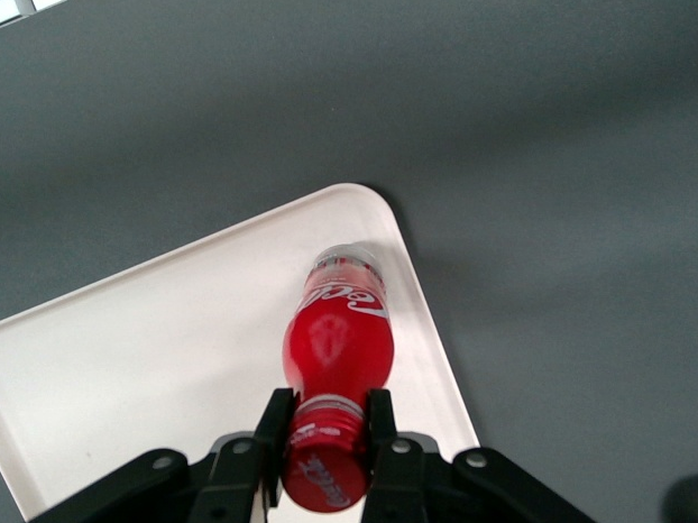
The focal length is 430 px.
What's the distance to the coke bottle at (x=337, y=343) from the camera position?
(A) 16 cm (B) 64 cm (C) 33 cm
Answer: (A)
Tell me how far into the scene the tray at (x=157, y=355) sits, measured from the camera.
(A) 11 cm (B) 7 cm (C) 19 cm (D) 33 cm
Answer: (D)
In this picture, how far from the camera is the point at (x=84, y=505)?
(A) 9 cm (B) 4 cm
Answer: (A)
